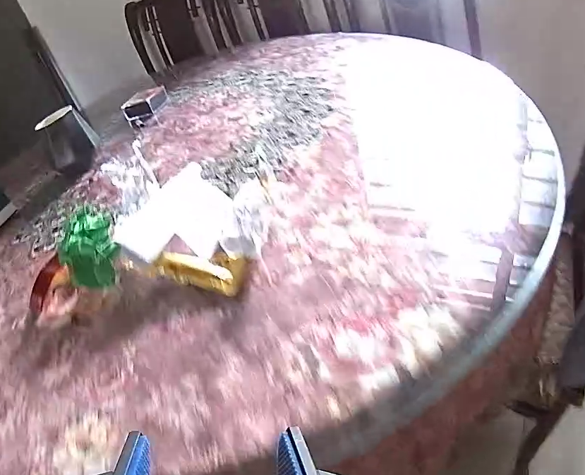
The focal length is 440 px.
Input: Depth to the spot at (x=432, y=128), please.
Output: Around 0.530 m
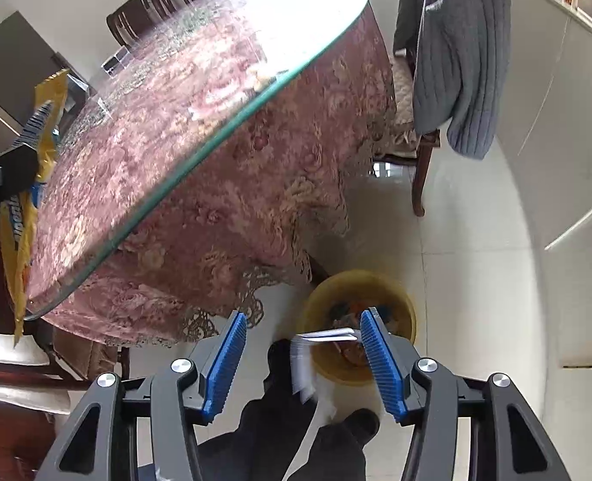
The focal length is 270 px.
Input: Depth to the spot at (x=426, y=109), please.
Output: Around 0.449 m
